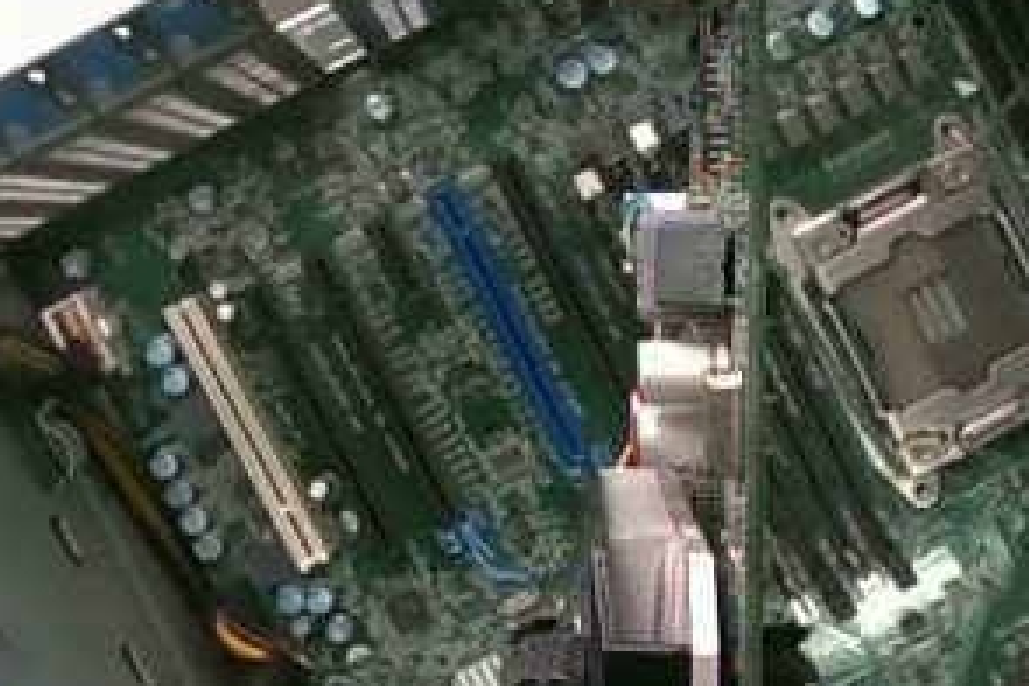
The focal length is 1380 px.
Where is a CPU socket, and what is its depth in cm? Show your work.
Pixel: (918, 285)
Endpoints: (875, 188), (999, 435)
Size in pixels = sqrt((999 - 875)**2 + (435 - 188)**2) = 276 px
Actual size ~ 8.3 cm
Depth = focal length * actual size / size in pixels = 1380 * 8.3 / 276 = 41.5 cm
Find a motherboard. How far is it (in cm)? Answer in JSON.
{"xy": [358, 313], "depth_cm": 40.8}
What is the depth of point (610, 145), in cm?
39.8
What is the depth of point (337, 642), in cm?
41.0
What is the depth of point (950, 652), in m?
0.418
